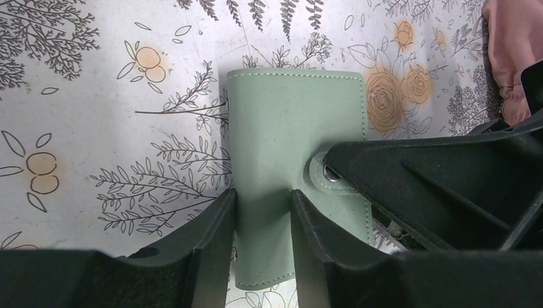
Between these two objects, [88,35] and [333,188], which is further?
[333,188]

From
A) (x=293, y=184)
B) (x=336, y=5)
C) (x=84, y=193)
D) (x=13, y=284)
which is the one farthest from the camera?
(x=336, y=5)

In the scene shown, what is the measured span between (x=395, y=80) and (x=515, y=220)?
0.399ft

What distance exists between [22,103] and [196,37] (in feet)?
0.250

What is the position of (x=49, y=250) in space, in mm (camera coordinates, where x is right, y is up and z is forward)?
(-25, -11, 33)

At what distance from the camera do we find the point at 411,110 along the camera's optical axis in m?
0.222

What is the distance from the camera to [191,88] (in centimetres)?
14.3

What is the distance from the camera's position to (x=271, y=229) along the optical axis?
145 millimetres

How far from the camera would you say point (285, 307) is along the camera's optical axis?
0.166 meters

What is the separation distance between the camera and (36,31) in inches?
4.47

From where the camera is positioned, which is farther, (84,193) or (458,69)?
(458,69)

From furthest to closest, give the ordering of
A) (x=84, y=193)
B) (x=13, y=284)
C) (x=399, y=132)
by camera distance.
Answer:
(x=399, y=132)
(x=84, y=193)
(x=13, y=284)

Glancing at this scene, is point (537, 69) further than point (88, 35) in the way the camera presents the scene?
Yes

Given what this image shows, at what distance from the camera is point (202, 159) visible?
14.5cm

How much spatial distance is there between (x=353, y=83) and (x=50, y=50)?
0.457 feet

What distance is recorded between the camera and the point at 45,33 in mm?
115

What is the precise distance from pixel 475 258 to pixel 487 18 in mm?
327

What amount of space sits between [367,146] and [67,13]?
14.0cm

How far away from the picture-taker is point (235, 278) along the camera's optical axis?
148 millimetres

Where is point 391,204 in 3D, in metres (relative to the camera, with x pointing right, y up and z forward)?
(0.055, -0.023, 0.137)

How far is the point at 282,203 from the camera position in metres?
0.148

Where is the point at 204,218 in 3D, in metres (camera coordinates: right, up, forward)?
(-0.023, -0.022, 0.102)

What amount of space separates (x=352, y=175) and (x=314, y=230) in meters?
0.057
